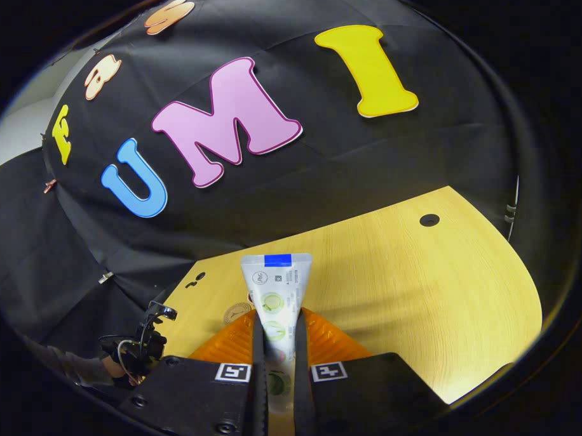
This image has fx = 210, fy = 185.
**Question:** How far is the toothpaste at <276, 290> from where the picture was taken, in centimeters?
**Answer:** Somewhere near 11.2cm.

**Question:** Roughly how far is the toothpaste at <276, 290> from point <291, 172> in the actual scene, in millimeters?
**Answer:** Roughly 469mm.

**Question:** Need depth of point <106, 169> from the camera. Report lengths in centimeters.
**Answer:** About 53.7cm from the camera.

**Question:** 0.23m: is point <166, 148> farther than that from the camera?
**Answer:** yes

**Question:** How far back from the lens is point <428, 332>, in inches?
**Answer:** I'd say 8.6in.

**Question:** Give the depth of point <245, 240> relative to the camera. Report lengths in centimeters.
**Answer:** 75.5cm or so.

